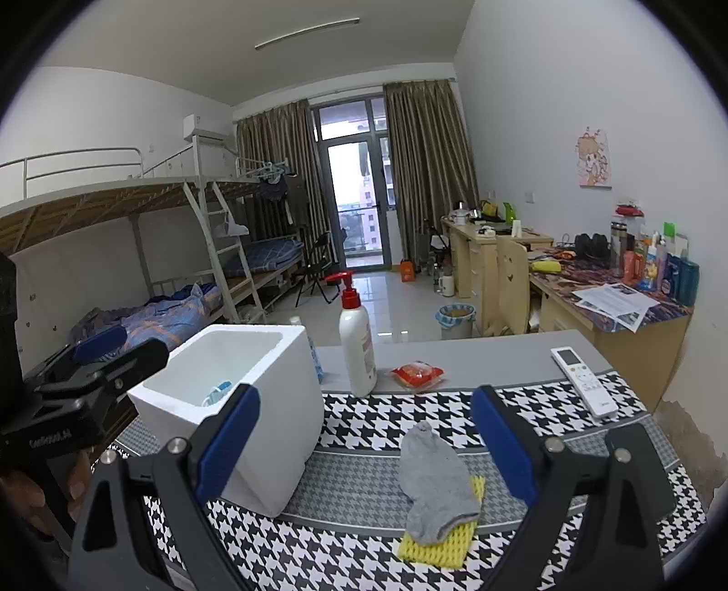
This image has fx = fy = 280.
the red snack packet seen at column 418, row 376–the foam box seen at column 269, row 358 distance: 249 millimetres
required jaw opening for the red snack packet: 73 millimetres
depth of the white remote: 320 millimetres
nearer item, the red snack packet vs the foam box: the foam box
